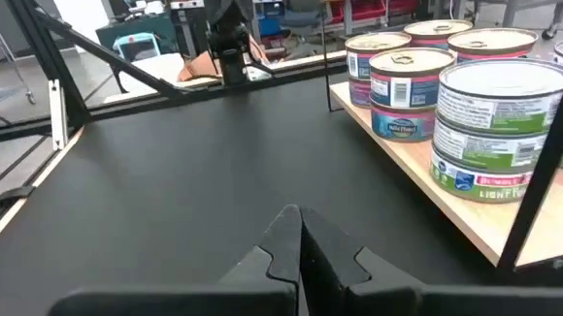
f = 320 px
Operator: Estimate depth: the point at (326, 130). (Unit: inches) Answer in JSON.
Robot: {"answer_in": 20.1}
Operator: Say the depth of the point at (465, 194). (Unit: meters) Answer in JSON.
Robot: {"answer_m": 0.268}
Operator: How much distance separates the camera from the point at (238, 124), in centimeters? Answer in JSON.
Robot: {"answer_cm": 57.6}
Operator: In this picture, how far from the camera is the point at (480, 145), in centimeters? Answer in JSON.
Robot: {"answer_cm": 24.2}
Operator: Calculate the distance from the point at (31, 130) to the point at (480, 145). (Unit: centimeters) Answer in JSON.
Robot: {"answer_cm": 82.8}
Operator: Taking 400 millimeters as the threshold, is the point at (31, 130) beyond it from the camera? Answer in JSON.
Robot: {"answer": true}
